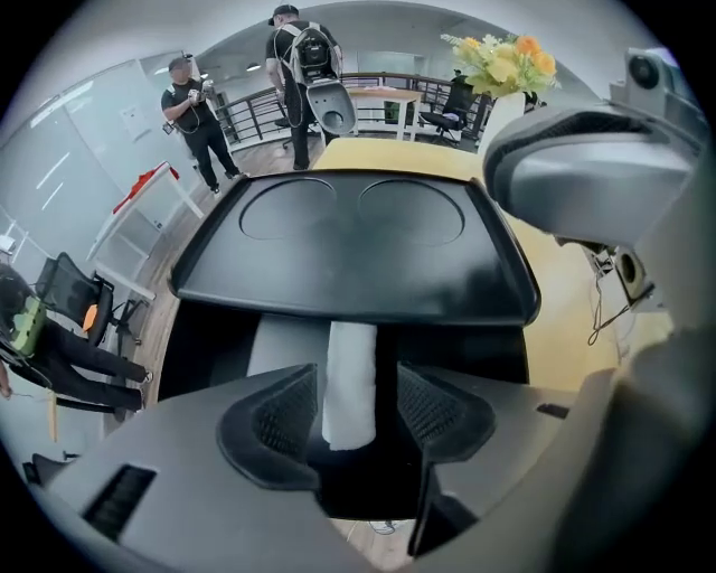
What is the true 3D distance from pixel column 468, row 207 to the black box at column 358, row 259?
A. 1 centimeter
B. 2 centimeters
C. 5 centimeters
D. 10 centimeters
D
distance camera the black box at column 358, row 259
A. 7 centimeters
B. 10 centimeters
C. 14 centimeters
D. 20 centimeters
B
Tell me how far into the scene pixel column 205, row 260 sits, measured from the camera.
A. 9 centimeters
B. 17 centimeters
A
Quick one: depth of pixel column 294, row 278?
A. 16 centimeters
B. 9 centimeters
B
Can you tell if pixel column 421, row 158 is closer to the camera than pixel column 217, row 293?
A. No
B. Yes
A
